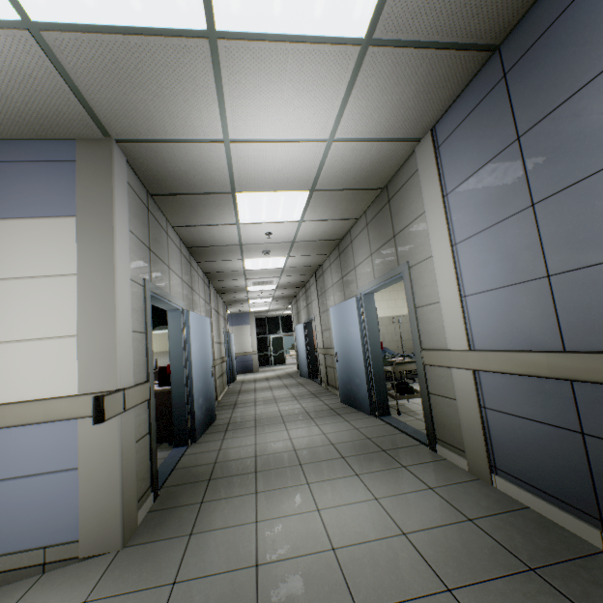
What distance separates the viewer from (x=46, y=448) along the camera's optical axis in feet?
7.59

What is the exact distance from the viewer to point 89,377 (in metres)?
2.40

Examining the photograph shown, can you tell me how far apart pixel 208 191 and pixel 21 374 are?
2.57 metres

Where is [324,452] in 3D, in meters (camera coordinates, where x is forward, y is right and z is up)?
(3.80, 0.28, -1.85)

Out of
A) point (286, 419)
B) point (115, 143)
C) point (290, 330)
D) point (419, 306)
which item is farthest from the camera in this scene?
point (290, 330)

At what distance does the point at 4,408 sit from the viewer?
89.0 inches

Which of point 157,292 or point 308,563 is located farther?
point 157,292

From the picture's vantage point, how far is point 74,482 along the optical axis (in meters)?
2.31

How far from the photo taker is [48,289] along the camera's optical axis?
2.47m

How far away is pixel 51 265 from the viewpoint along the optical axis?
8.21ft

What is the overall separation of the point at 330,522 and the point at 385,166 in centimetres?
358

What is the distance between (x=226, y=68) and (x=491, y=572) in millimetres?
3514

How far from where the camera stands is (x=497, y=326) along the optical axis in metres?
2.46

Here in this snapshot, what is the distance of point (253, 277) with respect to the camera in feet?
28.6

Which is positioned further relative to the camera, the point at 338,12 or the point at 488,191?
the point at 488,191

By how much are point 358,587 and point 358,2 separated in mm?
3329

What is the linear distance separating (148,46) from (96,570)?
11.3 ft

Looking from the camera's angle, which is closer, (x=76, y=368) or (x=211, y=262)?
(x=76, y=368)

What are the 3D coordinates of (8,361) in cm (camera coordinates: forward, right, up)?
(236, -225, -46)

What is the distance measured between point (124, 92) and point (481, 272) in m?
3.09

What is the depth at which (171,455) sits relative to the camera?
4194 millimetres

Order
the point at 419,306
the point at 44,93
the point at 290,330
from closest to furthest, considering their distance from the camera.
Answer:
the point at 44,93 < the point at 419,306 < the point at 290,330

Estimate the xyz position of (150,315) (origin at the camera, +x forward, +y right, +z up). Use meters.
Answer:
(3.28, -1.61, -0.15)
